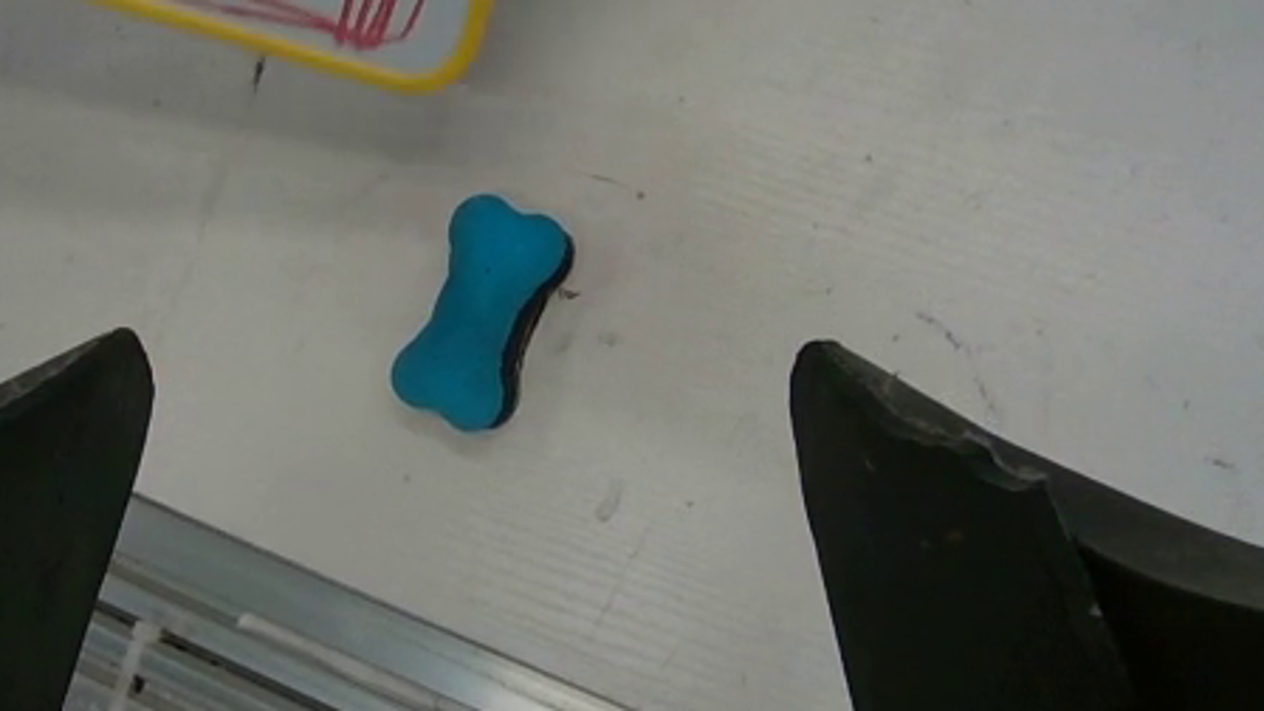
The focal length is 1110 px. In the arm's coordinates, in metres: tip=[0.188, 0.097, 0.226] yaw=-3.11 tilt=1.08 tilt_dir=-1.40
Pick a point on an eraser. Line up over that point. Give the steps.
Eraser: pixel (481, 303)
Where the gripper would land: (661, 405)
Gap right in the image ≈ -0.054 m
Gap up in the image ≈ 0.032 m
Image right, in the arm's axes = (cos(yaw), sin(yaw)) = (cos(-3.11), sin(-3.11)) = (-1.000, -0.032)
Image up, in the arm's axes = (-sin(yaw), cos(yaw)) = (0.032, -1.000)
Move = gap right × image right + gap up × image up = -0.054 × (-1.000, -0.032) + 0.032 × (0.032, -1.000) = (0.055, -0.030) m
Target = tip + move = (0.188, 0.097) + (0.055, -0.030) = (0.243, 0.067) m
Length of the move = √(0.055² + (-0.030)²) = 0.063 m
Lined up to begin with (within 0.02 m)? 0.063 ≥ 0.02, so no
